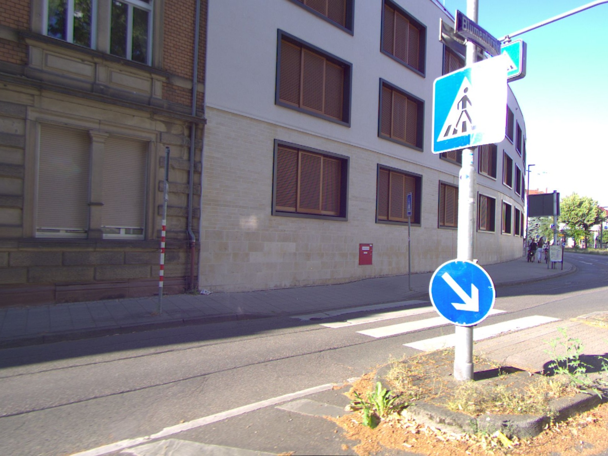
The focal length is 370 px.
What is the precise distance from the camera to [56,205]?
7877mm

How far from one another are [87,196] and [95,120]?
5.05 feet

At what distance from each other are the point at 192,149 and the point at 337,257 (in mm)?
5561

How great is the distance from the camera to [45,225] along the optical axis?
7808 millimetres

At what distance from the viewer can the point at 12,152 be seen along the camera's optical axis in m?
7.26

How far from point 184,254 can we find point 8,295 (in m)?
3.28

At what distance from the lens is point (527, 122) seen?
123 inches

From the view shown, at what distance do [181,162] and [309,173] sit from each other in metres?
4.05

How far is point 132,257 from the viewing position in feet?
27.6

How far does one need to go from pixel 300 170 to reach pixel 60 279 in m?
6.62

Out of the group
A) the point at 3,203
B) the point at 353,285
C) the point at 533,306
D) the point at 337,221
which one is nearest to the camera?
the point at 3,203

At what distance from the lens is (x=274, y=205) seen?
35.7ft

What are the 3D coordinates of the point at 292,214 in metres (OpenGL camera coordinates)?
(-0.34, 0.39, -11.04)

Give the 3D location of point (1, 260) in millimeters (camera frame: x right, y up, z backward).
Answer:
(-5552, -569, -7162)

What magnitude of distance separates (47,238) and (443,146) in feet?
24.6

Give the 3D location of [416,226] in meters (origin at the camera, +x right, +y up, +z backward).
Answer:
(4.69, 0.07, -15.28)

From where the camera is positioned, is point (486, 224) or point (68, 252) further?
point (486, 224)

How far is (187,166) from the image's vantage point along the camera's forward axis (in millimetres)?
9154

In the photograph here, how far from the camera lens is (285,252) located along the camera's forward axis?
1094 centimetres

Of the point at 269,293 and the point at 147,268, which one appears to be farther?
the point at 269,293

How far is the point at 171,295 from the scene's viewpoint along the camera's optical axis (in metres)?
8.45

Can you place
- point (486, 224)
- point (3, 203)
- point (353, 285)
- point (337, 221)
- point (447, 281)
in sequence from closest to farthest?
point (447, 281) → point (3, 203) → point (353, 285) → point (337, 221) → point (486, 224)

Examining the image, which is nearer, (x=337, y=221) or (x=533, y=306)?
(x=533, y=306)
